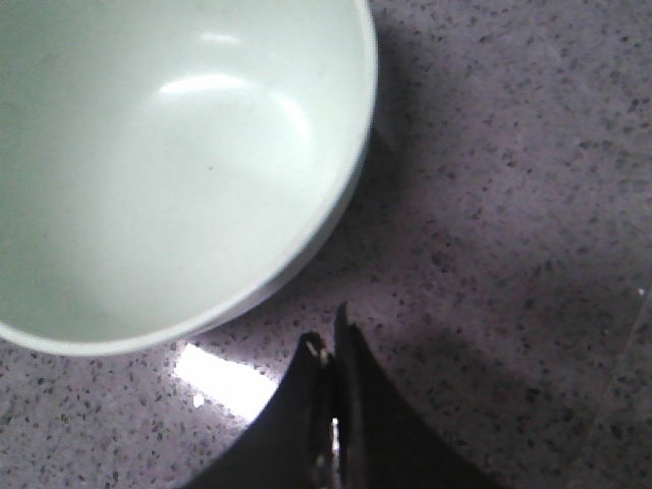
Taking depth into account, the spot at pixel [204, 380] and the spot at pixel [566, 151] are 13.8 cm apart.
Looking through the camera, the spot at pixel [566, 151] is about 16.0 cm away.
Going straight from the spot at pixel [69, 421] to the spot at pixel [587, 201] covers 18.2 cm.
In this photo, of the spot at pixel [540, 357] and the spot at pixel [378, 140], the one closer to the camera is the spot at pixel [540, 357].
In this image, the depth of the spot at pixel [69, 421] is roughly 17.1 cm.
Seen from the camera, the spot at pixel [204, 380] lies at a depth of 16.5 cm.
